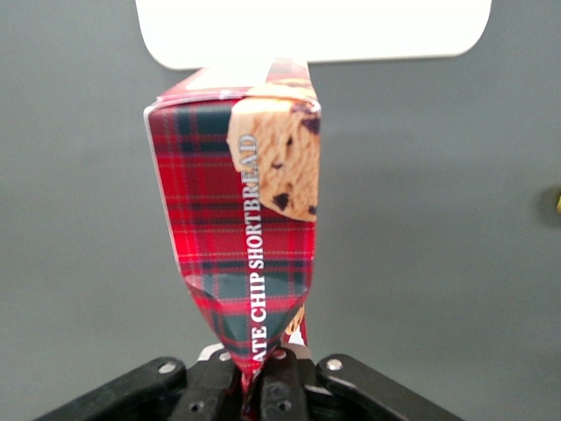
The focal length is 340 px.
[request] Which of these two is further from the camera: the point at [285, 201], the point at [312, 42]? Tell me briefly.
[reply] The point at [312, 42] lies farther out.
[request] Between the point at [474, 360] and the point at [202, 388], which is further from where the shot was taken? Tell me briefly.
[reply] The point at [474, 360] is further.
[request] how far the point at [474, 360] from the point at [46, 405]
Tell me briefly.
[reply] ~65.4 cm
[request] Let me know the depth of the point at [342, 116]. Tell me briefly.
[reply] Roughly 38.5 cm from the viewpoint.
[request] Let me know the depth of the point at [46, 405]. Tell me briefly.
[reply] I'd estimate 52.1 cm.
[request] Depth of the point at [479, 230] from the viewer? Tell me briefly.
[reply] Approximately 44.4 cm.
